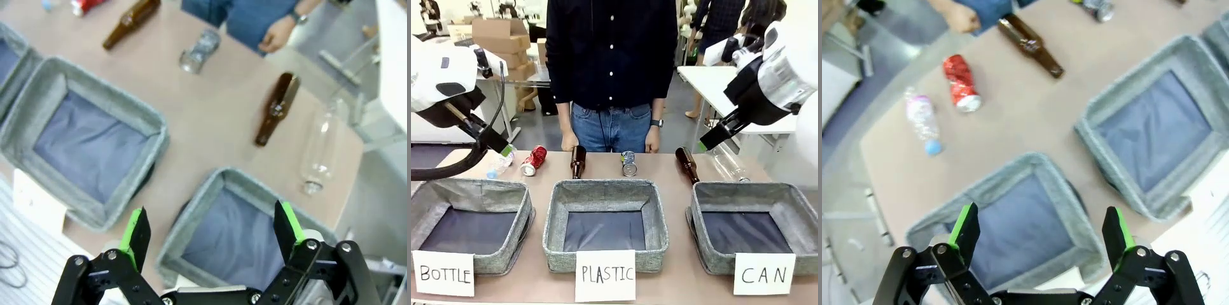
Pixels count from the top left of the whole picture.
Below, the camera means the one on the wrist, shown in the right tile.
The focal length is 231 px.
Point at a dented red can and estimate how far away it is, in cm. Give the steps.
Location: (962, 83)
Edge pixels: (950, 88), (973, 79)
Apparent size = sqrt((973 - 950)**2 + (88 - 79)**2) = 25 px
Actual size ~ 5.0 cm
Depth = focal length * actual size / apparent size = 231 * 5.0 / 25 = 46.2 cm
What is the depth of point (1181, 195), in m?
0.33
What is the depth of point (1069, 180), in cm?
42.1
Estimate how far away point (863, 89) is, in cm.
176.9
